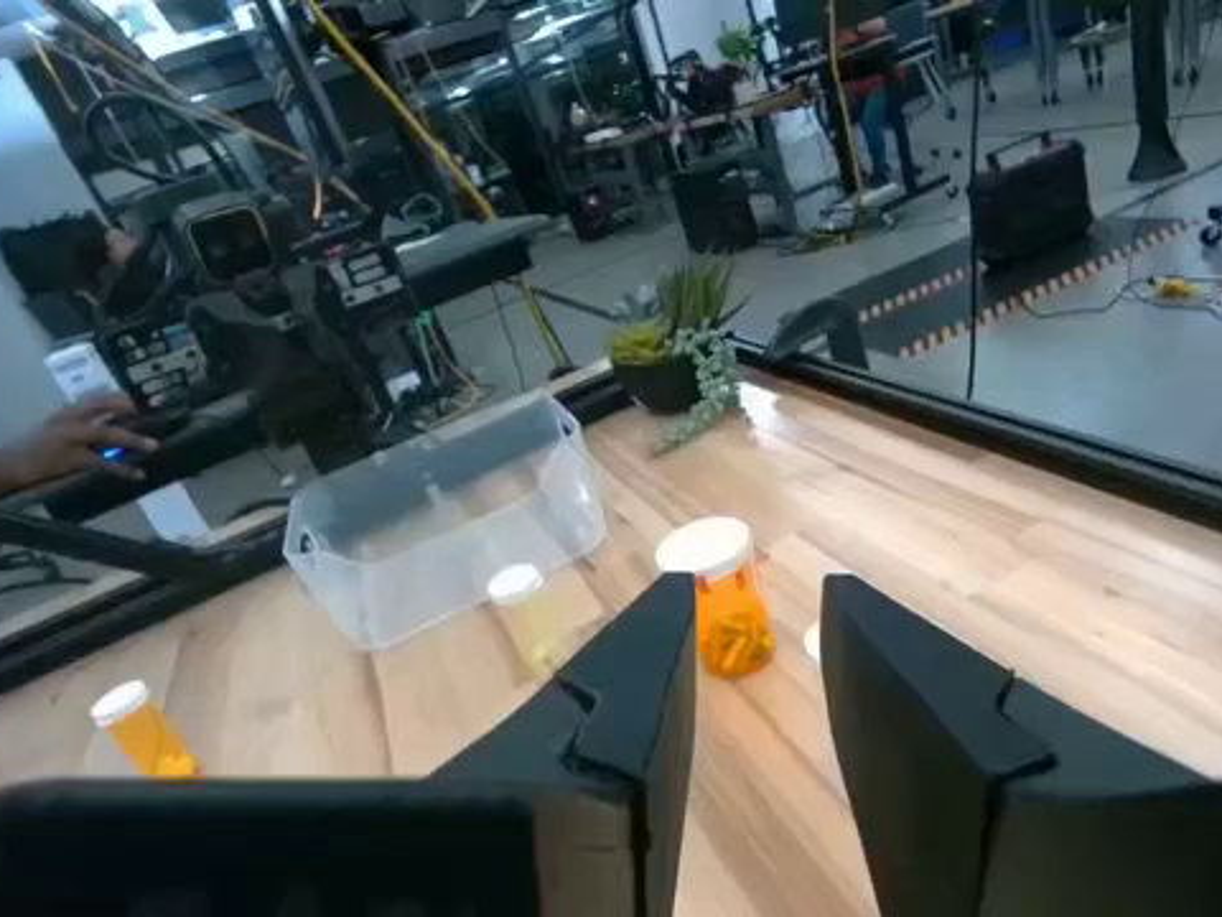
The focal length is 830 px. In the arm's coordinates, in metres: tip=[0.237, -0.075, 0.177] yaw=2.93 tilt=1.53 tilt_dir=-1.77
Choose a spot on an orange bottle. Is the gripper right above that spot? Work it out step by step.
Orange bottle: at (703, 548)
Where the gripper would land: below the image
Offset right in the image ~ -0.041 m
Offset up in the image ~ 0.250 m
Image right, in the arm's axes = (cos(yaw), sin(yaw)) = (cos(2.93), sin(2.93)) = (-0.978, 0.210)
Image up, in the arm's axes = (-sin(yaw), cos(yaw)) = (-0.210, -0.978)
Move = offset right * image right + offset up * image up = -0.041 * (-0.978, 0.210) + 0.250 * (-0.210, -0.978) = (-0.012, -0.253) m
New position = tip + move = (0.237, -0.075) + (-0.012, -0.253) = (0.225, -0.328) m
Distance to move = sqrt((-0.012)**2 + (-0.253)**2) = 0.253 m
Lined up (within 0.02 m)? 0.253 >= 0.02, so no
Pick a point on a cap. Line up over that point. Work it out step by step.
Cap: at (518, 582)
Where the gripper would land: below the image
Offset right in the image ~ -0.156 m
Offset up in the image ~ 0.306 m
Image right, in the arm's axes = (cos(yaw), sin(yaw)) = (cos(2.93), sin(2.93)) = (-0.978, 0.210)
Image up, in the arm's axes = (-sin(yaw), cos(yaw)) = (-0.210, -0.978)
Move = offset right * image right + offset up * image up = -0.156 * (-0.978, 0.210) + 0.306 * (-0.210, -0.978) = (0.088, -0.332) m
New position = tip + move = (0.237, -0.075) + (0.088, -0.332) = (0.325, -0.407) m
Distance to move = sqrt(0.088**2 + (-0.332)**2) = 0.343 m
Lined up to begin with (within 0.02 m)? 0.343 >= 0.02, so no
